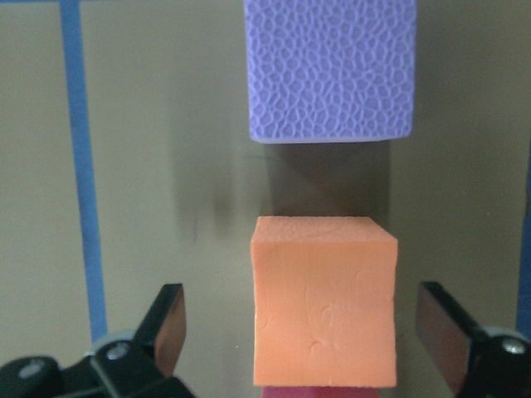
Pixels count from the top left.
In this picture, how far from the camera is the orange block at (323, 269)?
A) 0.30 m
B) 0.15 m
B
In this picture, how far from the camera is the purple block at (330, 62)?
A) 0.13 m
B) 0.27 m
C) 0.53 m
A
Sideways move to line up with the orange block at (323, 269), please. A rough figure will do.
0.01 m to the right
In the wrist camera image, what side-to-side and up-down translation aligns the tool tip with the purple block at (330, 62)?
A) 0.01 m to the right and 0.09 m down
B) 0.01 m to the right and 0.09 m up
B
